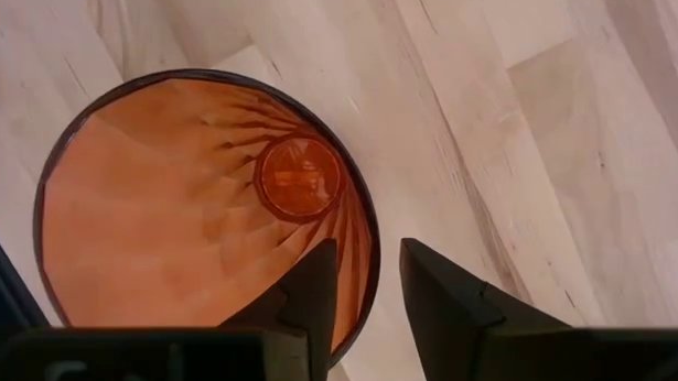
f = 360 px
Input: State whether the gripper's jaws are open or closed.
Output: Open, with a gap between
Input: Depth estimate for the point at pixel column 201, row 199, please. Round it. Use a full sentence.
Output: The z-distance from the camera to the point at pixel column 201, row 199 is 25 cm.
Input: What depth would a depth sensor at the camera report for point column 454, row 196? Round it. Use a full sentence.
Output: The range from the camera to point column 454, row 196 is 24 cm.
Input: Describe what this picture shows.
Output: A round orange item with a dark rim and a smaller reddish circle inside it sits on a pale wooden surface, with dark gripper jaws at the bottom of the view.
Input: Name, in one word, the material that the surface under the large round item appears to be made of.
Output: Wood
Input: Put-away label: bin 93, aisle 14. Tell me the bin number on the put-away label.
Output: The bin number is 93.
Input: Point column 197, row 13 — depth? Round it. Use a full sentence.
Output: The z-distance from the camera to point column 197, row 13 is 23 cm.
